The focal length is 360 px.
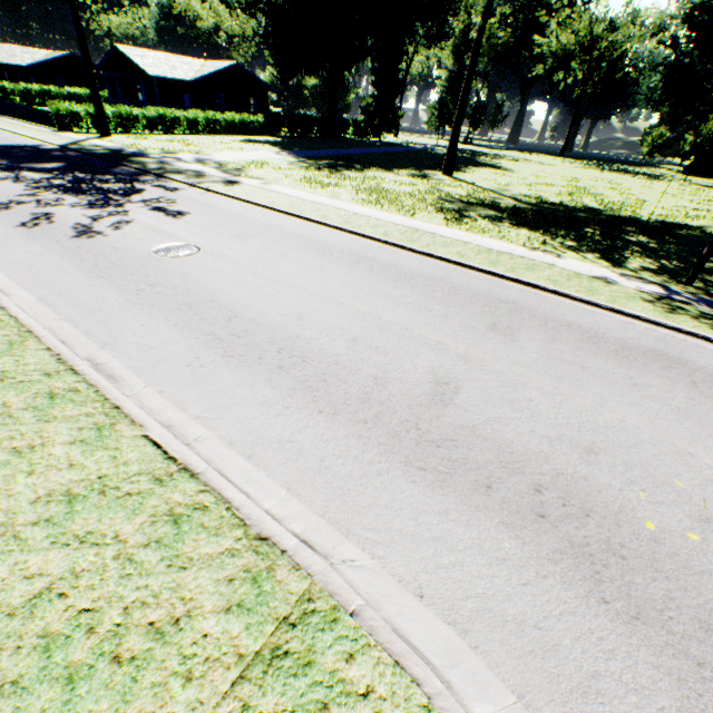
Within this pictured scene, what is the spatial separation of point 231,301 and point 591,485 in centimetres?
672

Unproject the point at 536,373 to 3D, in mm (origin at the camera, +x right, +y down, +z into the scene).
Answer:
(3075, 295, 6094)

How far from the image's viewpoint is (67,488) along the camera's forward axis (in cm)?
355

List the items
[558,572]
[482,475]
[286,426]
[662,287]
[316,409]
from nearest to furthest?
[558,572] → [482,475] → [286,426] → [316,409] → [662,287]

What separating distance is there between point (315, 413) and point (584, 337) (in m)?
5.96

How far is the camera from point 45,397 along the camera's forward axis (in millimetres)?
4531

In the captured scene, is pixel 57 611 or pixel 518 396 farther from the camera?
pixel 518 396

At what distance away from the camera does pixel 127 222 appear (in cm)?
1093

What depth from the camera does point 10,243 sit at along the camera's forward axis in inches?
347

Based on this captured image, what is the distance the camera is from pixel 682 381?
6.30 metres

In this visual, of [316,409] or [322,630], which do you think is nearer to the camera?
[322,630]

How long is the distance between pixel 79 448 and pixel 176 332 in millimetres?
2674

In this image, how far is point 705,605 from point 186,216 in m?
14.3

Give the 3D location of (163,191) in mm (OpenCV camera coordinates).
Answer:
(-7993, -6841, 14742)

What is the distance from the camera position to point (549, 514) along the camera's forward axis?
3877 mm

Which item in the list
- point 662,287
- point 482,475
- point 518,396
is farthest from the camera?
point 662,287

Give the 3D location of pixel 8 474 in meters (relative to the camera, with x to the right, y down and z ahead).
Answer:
(-3.53, 1.19, 3.62)

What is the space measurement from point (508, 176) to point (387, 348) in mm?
30088

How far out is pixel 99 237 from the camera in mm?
9625

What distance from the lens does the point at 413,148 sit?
149 feet

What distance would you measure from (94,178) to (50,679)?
18802 millimetres

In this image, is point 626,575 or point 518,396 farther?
point 518,396

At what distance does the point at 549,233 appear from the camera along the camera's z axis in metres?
14.3
